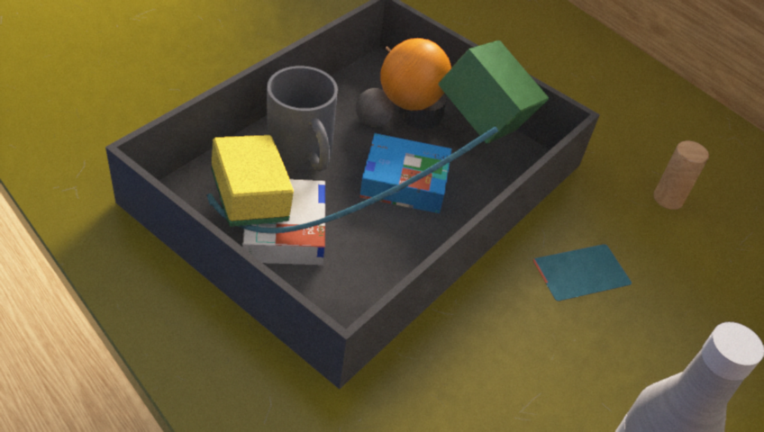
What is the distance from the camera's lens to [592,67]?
1.060m

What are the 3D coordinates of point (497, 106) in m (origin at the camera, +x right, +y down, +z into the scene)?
(0.117, -0.111, 0.836)

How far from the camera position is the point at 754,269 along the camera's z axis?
2.790ft

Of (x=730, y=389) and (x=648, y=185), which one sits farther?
(x=648, y=185)

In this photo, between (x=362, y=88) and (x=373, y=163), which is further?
(x=362, y=88)

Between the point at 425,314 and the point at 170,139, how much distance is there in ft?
0.999

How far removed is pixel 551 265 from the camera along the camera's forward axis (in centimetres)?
82.3

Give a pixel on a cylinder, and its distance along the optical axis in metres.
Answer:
(680, 175), 0.862 metres

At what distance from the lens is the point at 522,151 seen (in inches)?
36.61

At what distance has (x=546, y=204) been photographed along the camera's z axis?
0.881 metres

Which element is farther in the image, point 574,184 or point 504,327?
point 574,184

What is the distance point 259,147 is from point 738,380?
475 millimetres

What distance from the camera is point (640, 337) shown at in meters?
0.775

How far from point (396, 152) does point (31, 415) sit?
970 millimetres

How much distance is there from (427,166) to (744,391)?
0.367m

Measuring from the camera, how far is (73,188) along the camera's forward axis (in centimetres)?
82.2

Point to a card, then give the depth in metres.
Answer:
(581, 272), 0.821 metres

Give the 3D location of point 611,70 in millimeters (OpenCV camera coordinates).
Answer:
(294, -186, 1060)

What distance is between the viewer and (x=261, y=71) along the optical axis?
34.33 inches
